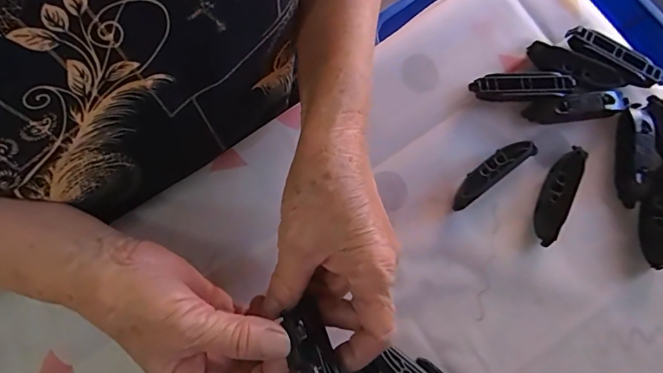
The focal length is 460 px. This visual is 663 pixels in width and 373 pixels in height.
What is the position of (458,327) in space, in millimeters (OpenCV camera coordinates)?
(94, 105, 356)

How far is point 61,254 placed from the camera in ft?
0.835

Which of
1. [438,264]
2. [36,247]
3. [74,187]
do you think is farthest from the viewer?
[438,264]

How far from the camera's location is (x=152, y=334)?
238 mm

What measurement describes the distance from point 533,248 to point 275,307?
0.212 meters

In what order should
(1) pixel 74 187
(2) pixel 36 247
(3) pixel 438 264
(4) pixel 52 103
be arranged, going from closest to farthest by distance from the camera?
(4) pixel 52 103 < (2) pixel 36 247 < (1) pixel 74 187 < (3) pixel 438 264

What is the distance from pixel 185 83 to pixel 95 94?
1.96 inches

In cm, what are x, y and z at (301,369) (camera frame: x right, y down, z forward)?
(-1.7, 9.7, 24.9)

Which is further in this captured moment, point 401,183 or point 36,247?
point 401,183

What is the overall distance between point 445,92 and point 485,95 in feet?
0.102

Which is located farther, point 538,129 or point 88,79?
point 538,129

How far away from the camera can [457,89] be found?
377mm

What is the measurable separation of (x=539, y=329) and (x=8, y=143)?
37.3 centimetres

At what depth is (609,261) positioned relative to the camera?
37.4 cm

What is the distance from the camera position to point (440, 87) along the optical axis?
1.238ft

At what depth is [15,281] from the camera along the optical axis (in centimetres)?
25.1

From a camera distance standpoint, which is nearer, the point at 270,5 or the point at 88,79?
the point at 88,79

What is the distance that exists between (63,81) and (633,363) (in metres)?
0.428

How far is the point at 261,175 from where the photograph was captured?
34.6 cm

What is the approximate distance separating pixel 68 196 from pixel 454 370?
29.8cm

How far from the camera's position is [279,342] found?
253 millimetres

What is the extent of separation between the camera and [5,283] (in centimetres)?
25.2

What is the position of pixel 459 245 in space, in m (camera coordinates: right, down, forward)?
(0.097, 0.045, 0.364)
